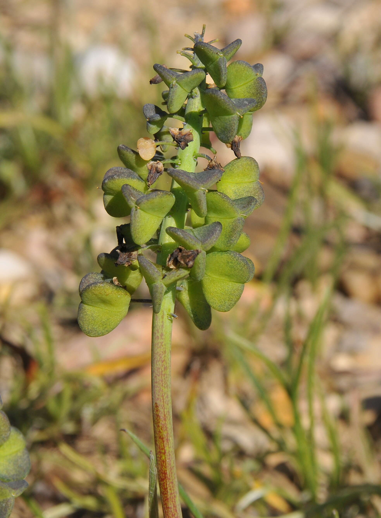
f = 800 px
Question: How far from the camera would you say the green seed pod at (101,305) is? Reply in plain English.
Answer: Around 12.4 cm.

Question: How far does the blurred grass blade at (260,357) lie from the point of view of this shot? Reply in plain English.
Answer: That's 20.1 cm.

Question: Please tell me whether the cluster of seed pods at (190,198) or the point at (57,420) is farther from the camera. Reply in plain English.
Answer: The point at (57,420) is more distant.

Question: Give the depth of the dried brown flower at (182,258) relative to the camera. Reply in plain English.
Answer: About 11.8 cm.

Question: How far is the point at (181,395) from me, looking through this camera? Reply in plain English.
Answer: Its depth is about 27.6 cm.

